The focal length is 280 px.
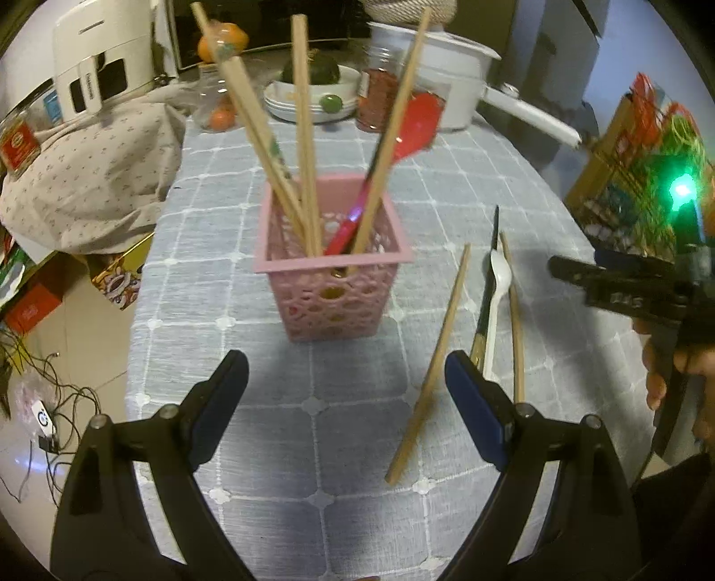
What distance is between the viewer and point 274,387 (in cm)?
18.3

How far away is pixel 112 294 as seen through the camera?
467 mm

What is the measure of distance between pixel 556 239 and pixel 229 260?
40.2 centimetres

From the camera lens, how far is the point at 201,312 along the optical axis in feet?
0.693

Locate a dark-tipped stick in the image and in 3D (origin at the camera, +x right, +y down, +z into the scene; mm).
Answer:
(494,228), at (178, -64, 290)

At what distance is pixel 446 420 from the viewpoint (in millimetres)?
174

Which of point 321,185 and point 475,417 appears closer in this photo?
point 475,417

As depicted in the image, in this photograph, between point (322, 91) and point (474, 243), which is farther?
point (322, 91)

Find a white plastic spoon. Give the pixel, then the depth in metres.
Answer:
(498, 279), 0.233 metres

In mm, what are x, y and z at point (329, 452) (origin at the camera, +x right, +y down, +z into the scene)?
(-11, 116, 160)

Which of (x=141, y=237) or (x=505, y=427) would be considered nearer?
(x=505, y=427)

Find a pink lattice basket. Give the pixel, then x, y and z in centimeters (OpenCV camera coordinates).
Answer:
[333, 286], at (-0.6, 0.3, 14.7)

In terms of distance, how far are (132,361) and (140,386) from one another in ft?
0.084

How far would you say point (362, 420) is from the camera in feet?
0.572

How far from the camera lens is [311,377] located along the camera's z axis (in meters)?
0.190

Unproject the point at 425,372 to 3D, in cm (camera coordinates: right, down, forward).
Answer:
(6.1, 7.0, 19.6)

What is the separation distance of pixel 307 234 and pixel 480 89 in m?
0.432

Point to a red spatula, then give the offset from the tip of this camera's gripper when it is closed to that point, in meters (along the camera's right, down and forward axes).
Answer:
[414, 123], offset (0.041, -0.129, 0.010)

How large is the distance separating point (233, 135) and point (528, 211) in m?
0.462

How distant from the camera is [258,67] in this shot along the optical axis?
0.407 meters

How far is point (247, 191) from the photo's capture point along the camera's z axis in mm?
294

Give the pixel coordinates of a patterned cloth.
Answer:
(90, 178)
